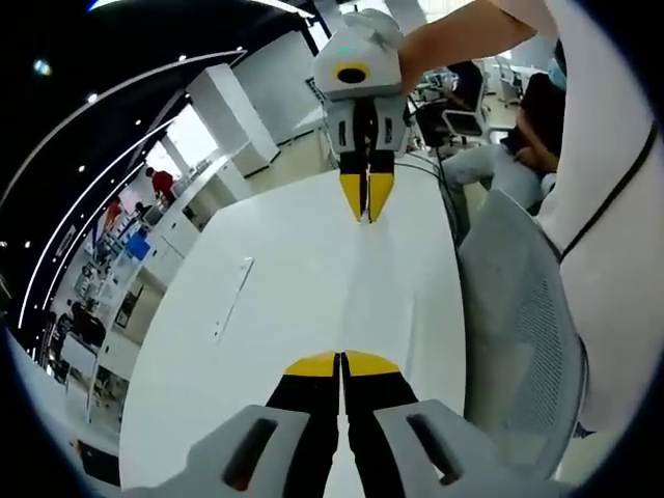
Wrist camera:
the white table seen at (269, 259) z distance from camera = 64.4 centimetres
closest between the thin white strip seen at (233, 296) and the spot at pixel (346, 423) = the spot at pixel (346, 423)
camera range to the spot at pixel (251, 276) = 62.3 centimetres
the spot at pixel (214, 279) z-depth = 70.8 centimetres
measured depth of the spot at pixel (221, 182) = 271.2 centimetres
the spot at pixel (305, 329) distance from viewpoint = 43.2 centimetres
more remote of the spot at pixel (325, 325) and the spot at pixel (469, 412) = the spot at pixel (325, 325)
